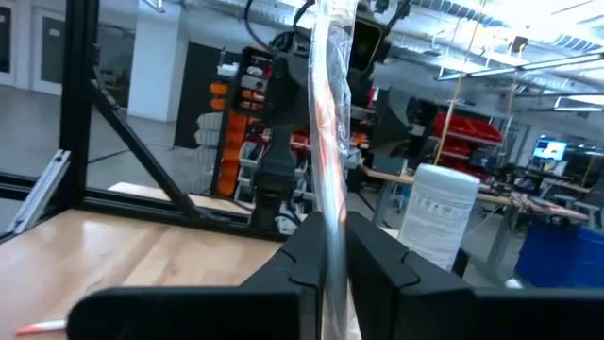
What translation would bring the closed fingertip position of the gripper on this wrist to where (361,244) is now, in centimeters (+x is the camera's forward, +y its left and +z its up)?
(-3.0, -0.5, 0.0)

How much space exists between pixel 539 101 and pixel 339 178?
6228 mm

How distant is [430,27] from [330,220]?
17.210 feet

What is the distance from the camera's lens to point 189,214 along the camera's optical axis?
582 millimetres

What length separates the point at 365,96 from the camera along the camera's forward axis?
0.282 m

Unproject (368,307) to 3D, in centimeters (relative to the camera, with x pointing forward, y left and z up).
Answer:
(7.6, -1.6, -3.4)

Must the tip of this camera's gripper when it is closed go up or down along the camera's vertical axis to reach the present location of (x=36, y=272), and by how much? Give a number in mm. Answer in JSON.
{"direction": "down", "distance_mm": 108}

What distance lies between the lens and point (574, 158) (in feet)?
15.344

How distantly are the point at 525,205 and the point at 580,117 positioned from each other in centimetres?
397.7

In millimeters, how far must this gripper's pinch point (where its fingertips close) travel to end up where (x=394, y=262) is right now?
42

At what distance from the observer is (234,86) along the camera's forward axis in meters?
0.264

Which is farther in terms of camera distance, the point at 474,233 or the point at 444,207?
the point at 474,233

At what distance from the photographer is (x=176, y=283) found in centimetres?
41.8

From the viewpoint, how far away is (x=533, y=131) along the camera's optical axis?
4.943 metres

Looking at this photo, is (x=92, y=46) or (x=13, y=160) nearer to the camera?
(x=92, y=46)

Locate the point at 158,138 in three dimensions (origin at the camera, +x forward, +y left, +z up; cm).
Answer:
(425.1, 203.8, 46.7)

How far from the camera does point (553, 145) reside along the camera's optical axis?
446.1cm

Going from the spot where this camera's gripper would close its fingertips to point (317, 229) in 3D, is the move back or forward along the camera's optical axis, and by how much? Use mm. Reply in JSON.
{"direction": "back", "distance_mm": 22}

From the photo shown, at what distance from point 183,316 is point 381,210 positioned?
8.654ft

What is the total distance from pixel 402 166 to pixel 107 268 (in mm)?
2090

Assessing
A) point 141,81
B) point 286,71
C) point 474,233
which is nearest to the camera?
point 286,71

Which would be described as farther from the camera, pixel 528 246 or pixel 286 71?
pixel 528 246

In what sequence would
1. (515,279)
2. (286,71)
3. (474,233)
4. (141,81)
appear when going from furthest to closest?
(141,81)
(474,233)
(515,279)
(286,71)

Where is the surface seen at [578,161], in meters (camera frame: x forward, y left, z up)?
(4.676, -4.260, 0.152)

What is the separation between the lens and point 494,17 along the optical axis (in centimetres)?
405.1

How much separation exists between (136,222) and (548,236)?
324.4 cm

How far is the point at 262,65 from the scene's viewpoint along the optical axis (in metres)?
0.259
